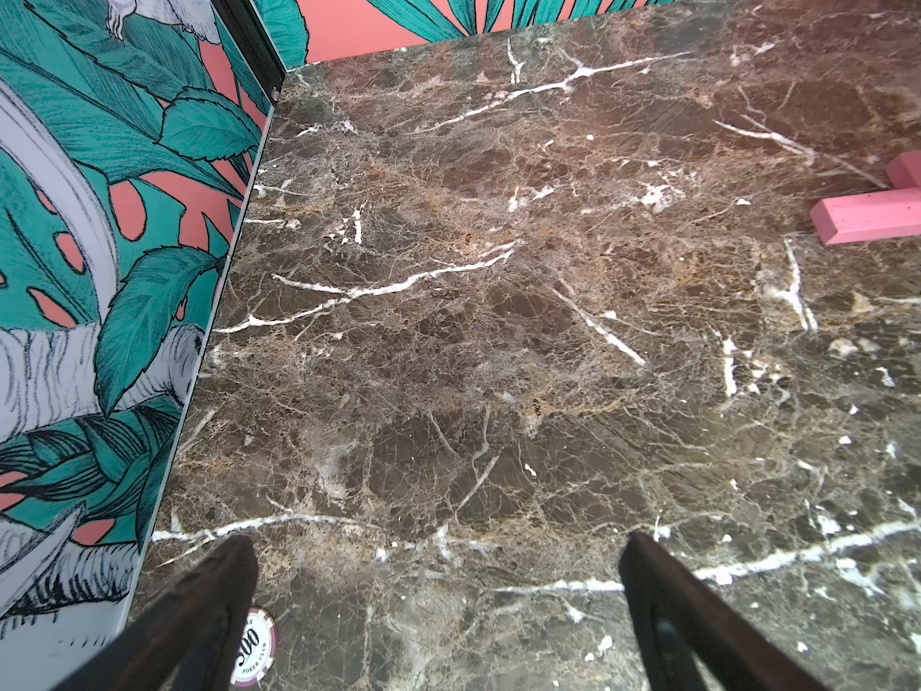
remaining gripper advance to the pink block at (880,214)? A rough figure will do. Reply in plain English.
The along-axis distance from the fingertips to the pink block at (880,214) works out to 22 cm.

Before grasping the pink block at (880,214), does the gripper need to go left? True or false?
False.

